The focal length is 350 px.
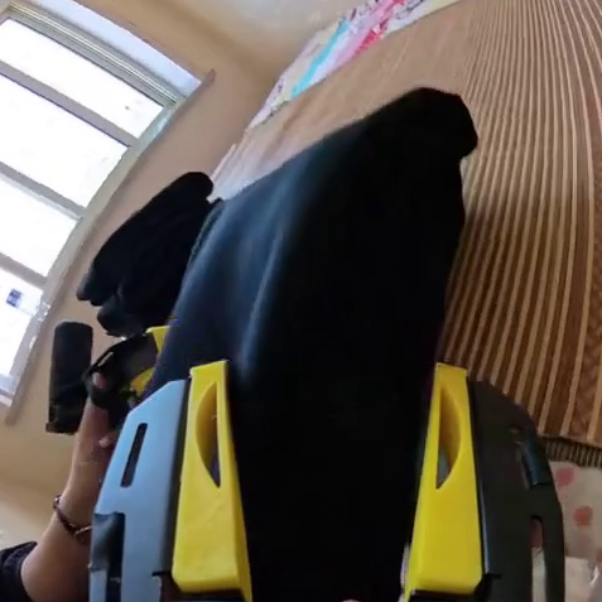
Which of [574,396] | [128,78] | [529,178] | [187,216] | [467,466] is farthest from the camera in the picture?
[128,78]

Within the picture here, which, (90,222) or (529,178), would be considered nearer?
(529,178)

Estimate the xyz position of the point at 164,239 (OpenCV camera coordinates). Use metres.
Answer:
(-0.304, -0.145, 0.768)

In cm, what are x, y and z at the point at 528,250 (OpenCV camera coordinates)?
(15.4, -4.1, 21.4)

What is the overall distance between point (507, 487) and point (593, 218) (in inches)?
8.46

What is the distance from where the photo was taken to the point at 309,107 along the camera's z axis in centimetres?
84.5

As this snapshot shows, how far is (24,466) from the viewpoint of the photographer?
1.264 metres

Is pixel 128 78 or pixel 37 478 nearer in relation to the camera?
pixel 37 478

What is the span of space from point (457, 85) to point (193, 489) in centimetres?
52.0

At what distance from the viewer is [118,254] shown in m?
0.715

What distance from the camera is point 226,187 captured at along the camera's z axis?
1.026 m

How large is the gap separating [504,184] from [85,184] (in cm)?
198.5

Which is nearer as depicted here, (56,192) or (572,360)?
(572,360)

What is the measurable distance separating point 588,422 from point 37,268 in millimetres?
2011

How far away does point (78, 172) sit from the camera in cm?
164.4

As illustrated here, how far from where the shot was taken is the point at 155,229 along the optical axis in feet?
2.500

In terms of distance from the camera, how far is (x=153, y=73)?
5.905 feet

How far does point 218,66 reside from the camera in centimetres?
181.5

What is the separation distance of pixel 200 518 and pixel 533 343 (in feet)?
0.646

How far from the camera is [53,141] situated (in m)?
1.561

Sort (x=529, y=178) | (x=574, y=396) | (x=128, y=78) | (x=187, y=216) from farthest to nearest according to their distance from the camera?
1. (x=128, y=78)
2. (x=187, y=216)
3. (x=529, y=178)
4. (x=574, y=396)

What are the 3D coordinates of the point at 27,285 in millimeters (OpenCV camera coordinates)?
(-1328, -135, 1453)

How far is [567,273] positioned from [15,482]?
6.670ft
